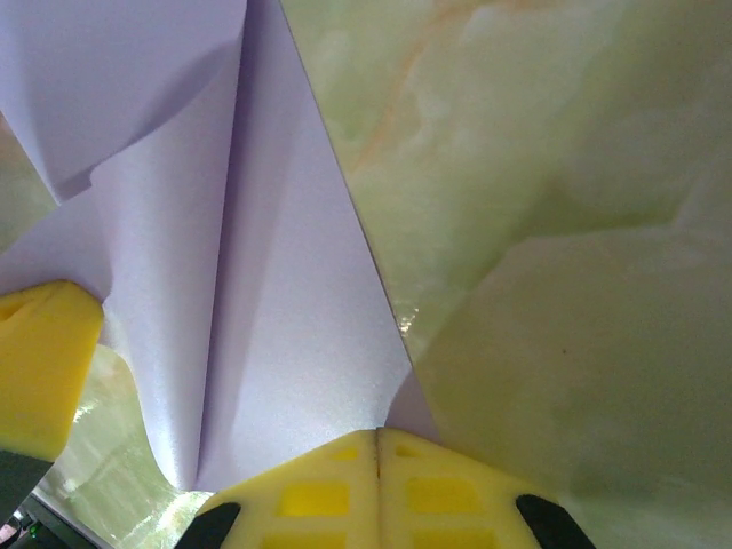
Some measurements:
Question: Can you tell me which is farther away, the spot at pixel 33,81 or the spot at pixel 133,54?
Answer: The spot at pixel 33,81.

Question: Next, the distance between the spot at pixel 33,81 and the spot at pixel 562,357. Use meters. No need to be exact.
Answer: Roughly 0.13 m.

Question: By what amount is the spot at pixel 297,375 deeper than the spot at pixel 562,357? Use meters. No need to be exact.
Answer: Roughly 0.04 m.

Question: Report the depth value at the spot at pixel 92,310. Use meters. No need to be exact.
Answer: Roughly 0.11 m.

